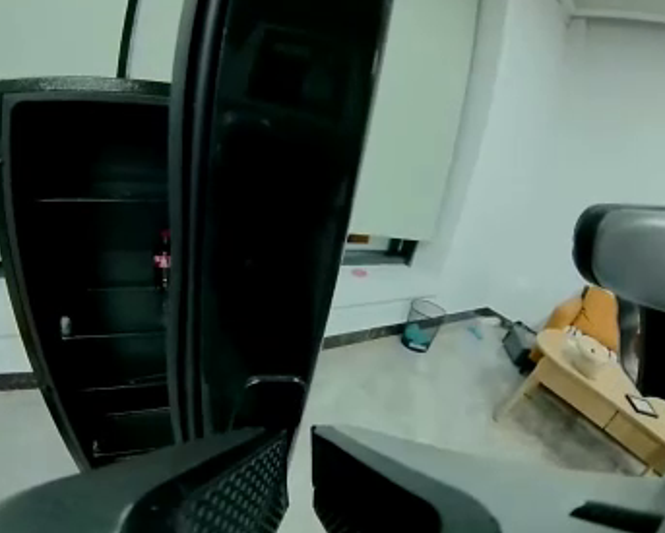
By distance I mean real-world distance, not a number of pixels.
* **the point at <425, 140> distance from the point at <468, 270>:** 94 cm.
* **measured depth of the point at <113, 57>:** 73 cm.
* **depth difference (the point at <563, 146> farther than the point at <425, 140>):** 37 cm.
